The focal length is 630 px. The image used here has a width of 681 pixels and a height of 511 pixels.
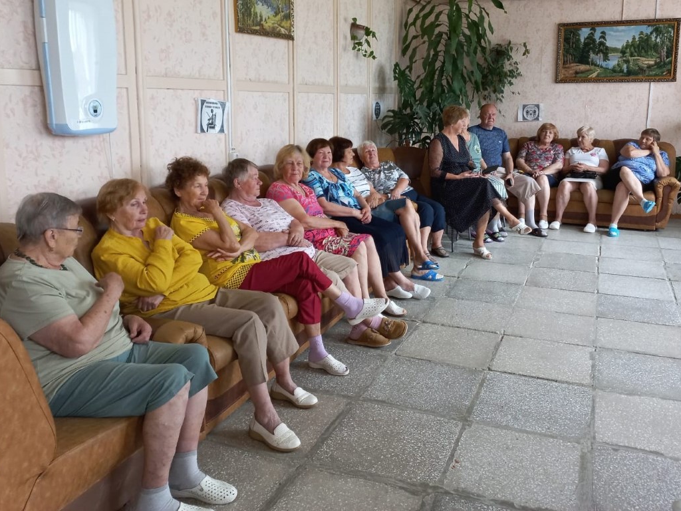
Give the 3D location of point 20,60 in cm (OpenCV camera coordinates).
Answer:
(-132, -80, 260)

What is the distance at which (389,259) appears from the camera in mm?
4276

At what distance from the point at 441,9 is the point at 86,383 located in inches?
273

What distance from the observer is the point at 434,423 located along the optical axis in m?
2.74

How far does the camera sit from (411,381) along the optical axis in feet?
10.3

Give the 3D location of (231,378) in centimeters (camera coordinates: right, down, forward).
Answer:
(-47, 53, 269)

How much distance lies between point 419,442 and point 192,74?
8.08ft

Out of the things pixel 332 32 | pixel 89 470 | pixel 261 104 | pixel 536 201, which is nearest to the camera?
pixel 89 470

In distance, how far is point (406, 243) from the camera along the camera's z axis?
4.79 metres

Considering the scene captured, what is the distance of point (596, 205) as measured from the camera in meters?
6.81

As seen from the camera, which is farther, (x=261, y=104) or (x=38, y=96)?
(x=261, y=104)

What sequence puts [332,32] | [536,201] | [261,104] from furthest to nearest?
[536,201] > [332,32] > [261,104]

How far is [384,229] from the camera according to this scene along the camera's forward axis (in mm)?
4409

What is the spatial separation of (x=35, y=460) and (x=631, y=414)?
2.39 m

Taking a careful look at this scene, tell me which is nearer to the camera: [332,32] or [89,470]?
[89,470]

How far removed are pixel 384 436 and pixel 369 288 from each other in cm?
166

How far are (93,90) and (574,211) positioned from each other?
18.4 feet

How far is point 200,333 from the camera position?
8.09ft

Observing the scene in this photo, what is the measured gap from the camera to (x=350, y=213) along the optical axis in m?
4.35

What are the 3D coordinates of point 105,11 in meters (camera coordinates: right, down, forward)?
(-1.05, -1.09, 2.83)

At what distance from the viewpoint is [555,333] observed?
12.4 feet

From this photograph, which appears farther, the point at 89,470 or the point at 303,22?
the point at 303,22

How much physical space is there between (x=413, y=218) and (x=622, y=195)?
2942 millimetres
